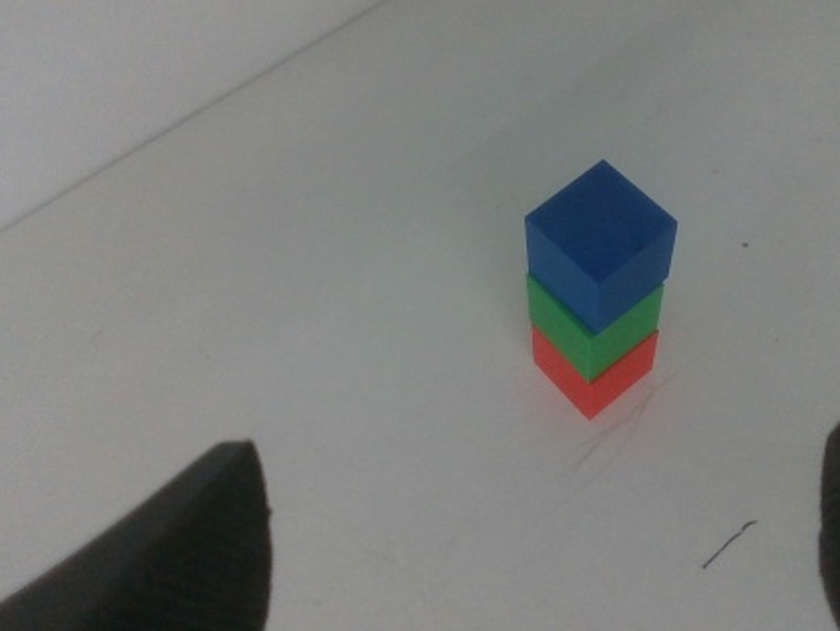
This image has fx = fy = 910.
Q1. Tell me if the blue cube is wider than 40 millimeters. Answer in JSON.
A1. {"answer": true}

